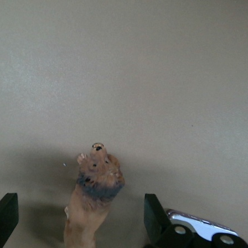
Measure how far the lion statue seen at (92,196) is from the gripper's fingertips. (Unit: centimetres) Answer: 0.9 centimetres.
